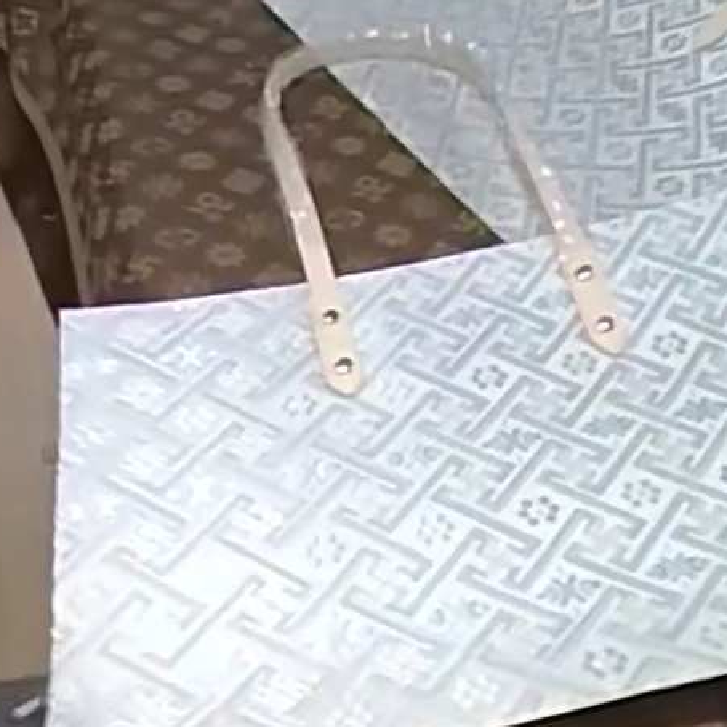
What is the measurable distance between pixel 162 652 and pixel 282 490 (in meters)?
0.086

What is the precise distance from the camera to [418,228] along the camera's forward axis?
619 millimetres

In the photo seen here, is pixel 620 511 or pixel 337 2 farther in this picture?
pixel 337 2

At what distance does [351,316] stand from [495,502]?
0.131 m

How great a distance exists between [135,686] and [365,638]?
0.087 m

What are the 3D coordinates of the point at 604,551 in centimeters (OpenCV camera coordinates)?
(10.0, 7.8, 45.3)

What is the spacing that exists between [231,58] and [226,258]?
0.691 ft

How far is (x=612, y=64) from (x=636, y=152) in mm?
96

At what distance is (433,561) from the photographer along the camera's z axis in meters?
0.452

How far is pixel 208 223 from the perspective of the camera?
0.616 metres

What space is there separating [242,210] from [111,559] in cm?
24.0

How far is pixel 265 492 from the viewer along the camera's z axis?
1.571 ft

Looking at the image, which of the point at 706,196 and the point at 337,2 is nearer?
the point at 706,196

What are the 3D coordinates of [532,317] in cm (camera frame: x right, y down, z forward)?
(8.6, -2.3, 55.3)

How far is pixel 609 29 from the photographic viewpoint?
725mm

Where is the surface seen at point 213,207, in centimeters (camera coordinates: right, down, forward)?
(-8.5, -8.9, 62.5)

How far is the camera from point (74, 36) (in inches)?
30.81

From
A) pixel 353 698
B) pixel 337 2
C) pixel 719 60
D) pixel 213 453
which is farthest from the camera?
pixel 337 2

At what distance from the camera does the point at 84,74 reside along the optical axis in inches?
28.66

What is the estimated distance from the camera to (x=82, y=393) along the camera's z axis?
0.524 m

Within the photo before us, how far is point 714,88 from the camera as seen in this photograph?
0.646m

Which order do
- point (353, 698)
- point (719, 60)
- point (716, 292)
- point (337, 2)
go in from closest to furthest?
point (353, 698) < point (716, 292) < point (719, 60) < point (337, 2)

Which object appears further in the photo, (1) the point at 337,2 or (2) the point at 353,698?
(1) the point at 337,2
